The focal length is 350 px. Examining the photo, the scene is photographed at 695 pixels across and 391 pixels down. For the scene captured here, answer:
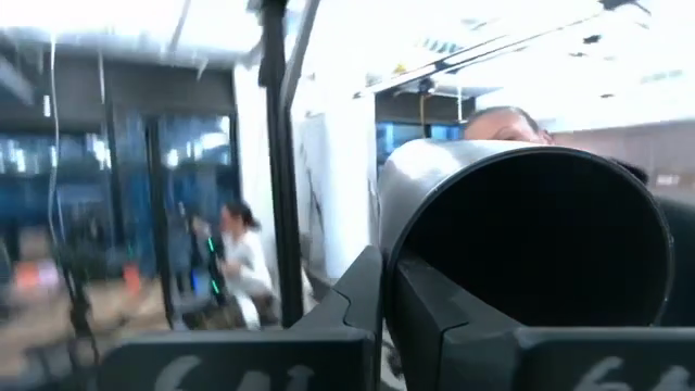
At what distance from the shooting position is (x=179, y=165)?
3127 millimetres

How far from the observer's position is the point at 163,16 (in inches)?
102.00

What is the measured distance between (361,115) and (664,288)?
3198 mm

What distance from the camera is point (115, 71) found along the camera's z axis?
2957 millimetres

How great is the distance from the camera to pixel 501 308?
0.448ft

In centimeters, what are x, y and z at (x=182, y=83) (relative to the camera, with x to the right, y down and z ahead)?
(-152.3, -104.9, 316.9)

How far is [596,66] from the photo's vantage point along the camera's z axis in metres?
3.236

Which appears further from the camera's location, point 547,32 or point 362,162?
point 362,162

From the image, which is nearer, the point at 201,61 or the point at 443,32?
the point at 443,32

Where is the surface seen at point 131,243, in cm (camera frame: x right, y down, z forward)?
(-183.6, 37.8, 292.4)

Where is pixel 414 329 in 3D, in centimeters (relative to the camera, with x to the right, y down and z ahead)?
(1.4, 2.8, 7.5)

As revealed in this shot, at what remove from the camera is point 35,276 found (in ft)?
8.240

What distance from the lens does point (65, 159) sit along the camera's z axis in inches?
111.06

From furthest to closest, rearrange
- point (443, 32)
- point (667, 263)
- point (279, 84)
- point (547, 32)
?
1. point (443, 32)
2. point (547, 32)
3. point (279, 84)
4. point (667, 263)

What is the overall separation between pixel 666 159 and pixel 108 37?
5106 millimetres

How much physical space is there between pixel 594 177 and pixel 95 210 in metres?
3.510

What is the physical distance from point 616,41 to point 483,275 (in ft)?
12.550

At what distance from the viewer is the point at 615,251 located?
110 mm

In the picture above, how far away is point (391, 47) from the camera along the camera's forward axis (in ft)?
9.796

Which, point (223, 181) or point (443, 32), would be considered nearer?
point (443, 32)

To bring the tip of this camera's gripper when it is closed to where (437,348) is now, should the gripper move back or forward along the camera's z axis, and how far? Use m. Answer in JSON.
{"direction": "back", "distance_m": 0.048}

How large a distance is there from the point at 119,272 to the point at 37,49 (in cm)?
187.4

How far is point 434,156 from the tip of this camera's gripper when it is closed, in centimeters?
3.7

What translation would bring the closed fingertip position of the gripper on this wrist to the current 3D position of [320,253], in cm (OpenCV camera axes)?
(-30.2, 51.5, 331.7)

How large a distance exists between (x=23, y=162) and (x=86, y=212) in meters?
0.577

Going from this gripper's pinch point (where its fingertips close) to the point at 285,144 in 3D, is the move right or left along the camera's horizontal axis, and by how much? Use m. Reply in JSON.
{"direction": "left", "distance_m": 0.119}

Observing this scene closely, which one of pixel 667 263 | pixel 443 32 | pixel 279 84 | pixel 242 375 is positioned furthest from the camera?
pixel 443 32
